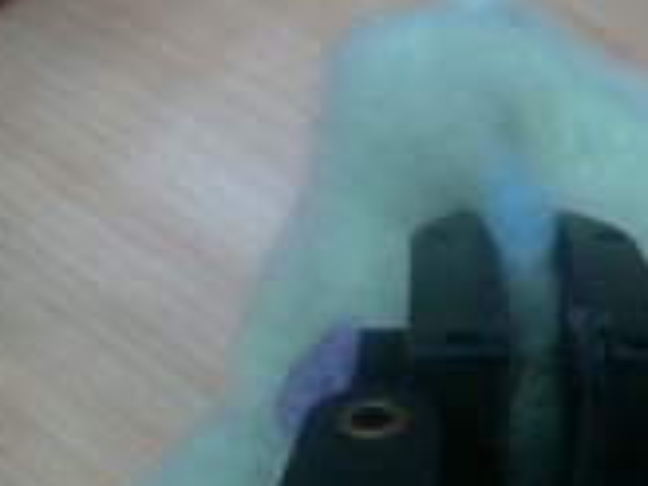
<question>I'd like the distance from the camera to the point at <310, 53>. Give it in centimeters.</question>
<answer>24</answer>
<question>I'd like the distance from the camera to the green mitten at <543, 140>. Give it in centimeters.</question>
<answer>11</answer>
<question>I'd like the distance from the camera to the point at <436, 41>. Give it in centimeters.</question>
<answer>11</answer>
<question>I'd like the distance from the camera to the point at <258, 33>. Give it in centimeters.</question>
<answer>25</answer>
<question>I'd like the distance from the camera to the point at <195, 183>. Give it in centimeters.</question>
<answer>22</answer>
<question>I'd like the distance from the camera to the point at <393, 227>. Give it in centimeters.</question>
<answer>11</answer>
